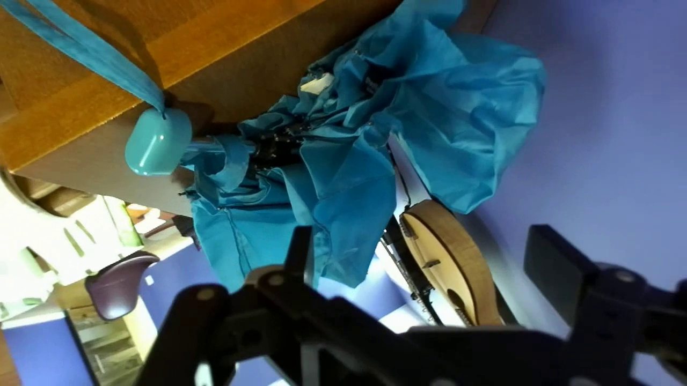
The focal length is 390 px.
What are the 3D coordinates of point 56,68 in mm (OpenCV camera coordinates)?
(-187, -82, 253)

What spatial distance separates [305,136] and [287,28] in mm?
106

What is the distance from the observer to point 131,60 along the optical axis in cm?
25.1

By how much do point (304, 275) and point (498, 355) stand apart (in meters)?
0.061

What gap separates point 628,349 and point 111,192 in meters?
0.349

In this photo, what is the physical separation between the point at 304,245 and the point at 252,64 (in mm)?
179

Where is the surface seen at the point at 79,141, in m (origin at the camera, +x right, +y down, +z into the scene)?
(-0.169, -0.034, 0.249)

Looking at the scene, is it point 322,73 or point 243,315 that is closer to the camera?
point 243,315

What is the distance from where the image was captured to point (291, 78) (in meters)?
0.310

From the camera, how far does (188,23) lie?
0.824 feet

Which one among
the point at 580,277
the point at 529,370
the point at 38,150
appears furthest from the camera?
the point at 38,150

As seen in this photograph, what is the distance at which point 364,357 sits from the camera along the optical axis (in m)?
0.079

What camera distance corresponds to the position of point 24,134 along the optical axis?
24.6cm

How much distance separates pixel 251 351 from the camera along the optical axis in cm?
11.5

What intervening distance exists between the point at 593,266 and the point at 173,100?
251mm

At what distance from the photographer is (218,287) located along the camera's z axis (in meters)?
0.111

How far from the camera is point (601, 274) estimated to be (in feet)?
0.388

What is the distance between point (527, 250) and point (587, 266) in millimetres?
36

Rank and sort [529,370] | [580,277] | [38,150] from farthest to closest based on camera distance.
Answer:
[38,150]
[580,277]
[529,370]

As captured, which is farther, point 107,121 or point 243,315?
point 107,121

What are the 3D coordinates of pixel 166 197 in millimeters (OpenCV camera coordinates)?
(-174, 1, 380)

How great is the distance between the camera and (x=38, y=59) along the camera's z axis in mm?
255
